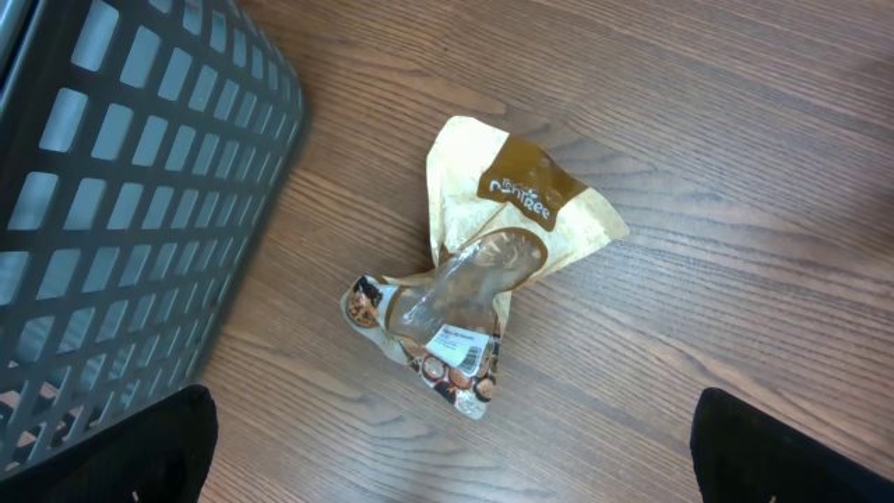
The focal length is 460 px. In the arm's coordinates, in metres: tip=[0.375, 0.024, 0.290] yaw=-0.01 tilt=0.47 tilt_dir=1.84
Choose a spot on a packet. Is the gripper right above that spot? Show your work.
Packet: pixel (520, 221)
Spot straight below the gripper: (492, 296)
Error right in the picture ~ 0.020 m
Error up in the picture ~ 0.055 m
Picture right, in the arm's axes = (cos(yaw), sin(yaw)) = (cos(-0.01), sin(-0.01)) = (1.000, -0.010)
Picture up, in the arm's axes = (-sin(yaw), cos(yaw)) = (0.010, 1.000)
Move = error right * picture right + error up * picture up = 0.020 * (1.000, -0.010) + 0.055 * (0.010, 1.000) = (0.021, 0.055) m
Goal = tip + move = (0.375, 0.024) + (0.021, 0.055) = (0.396, 0.079) m
Distance to move = sqrt(0.021**2 + 0.055**2) = 0.059 m
Lined up (within 0.02 m)? 0.059 >= 0.02, so no
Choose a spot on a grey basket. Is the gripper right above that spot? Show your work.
Grey basket: pixel (157, 113)
Spot straight below the gripper: (492, 296)
Error right in the picture ~ -0.171 m
Error up in the picture ~ 0.104 m
Picture right, in the arm's axes = (cos(yaw), sin(yaw)) = (cos(-0.01), sin(-0.01)) = (1.000, -0.010)
Picture up, in the arm's axes = (-sin(yaw), cos(yaw)) = (0.010, 1.000)
Move = error right * picture right + error up * picture up = -0.171 * (1.000, -0.010) + 0.104 * (0.010, 1.000) = (-0.170, 0.106) m
Goal = tip + move = (0.375, 0.024) + (-0.170, 0.106) = (0.205, 0.130) m
Distance to move = sqrt((-0.170)**2 + 0.106**2) = 0.200 m
Lined up (within 0.02 m)? 0.200 >= 0.02, so no
